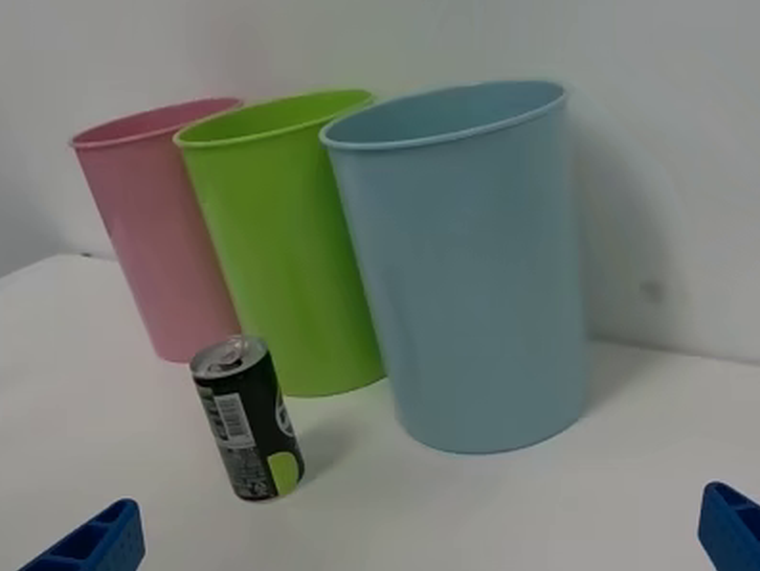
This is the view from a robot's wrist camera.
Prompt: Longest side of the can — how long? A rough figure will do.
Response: Somewhere around 11 cm.

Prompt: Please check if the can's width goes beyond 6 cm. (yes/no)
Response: no

